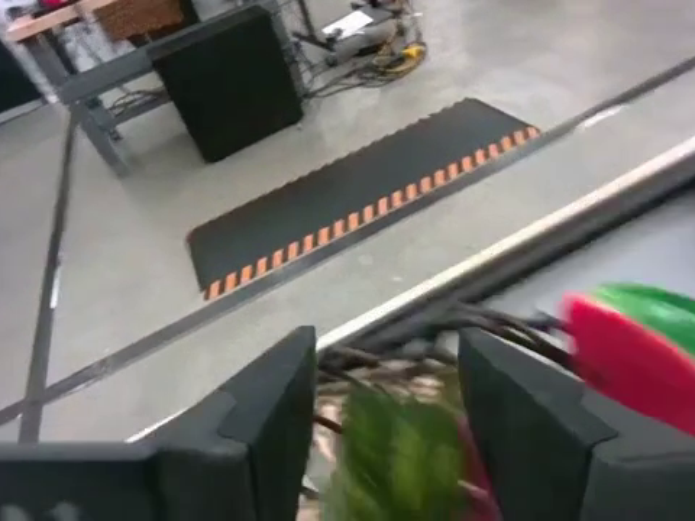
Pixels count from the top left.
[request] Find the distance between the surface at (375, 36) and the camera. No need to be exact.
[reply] ~2.9 meters
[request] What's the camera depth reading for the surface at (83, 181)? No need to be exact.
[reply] ~2.6 meters
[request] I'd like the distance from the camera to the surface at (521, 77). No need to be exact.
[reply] ~2.2 meters
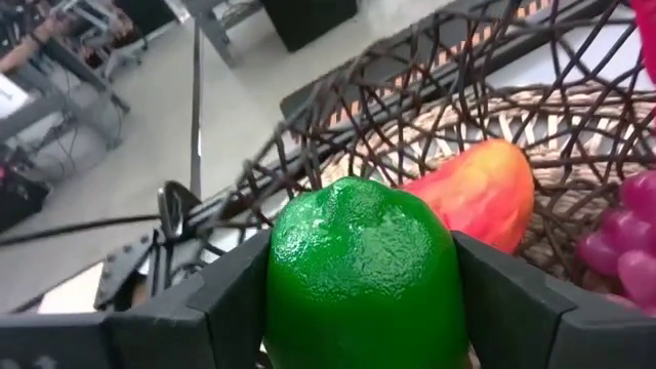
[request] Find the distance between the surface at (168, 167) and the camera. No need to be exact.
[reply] ~2.0 meters
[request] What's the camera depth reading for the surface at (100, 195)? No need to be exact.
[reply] ~2.1 meters
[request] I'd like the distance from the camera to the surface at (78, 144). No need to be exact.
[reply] ~2.7 meters
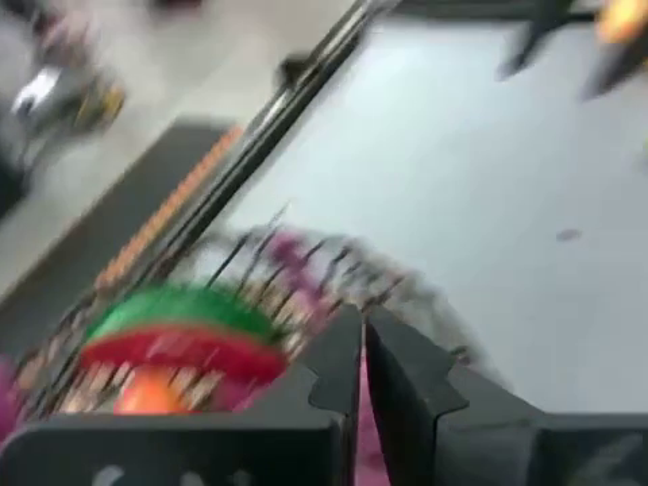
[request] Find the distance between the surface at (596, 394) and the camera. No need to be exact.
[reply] ~0.3 meters
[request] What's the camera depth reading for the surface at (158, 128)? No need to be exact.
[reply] ~2.3 meters
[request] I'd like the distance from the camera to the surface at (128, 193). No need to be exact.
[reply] ~2.0 meters
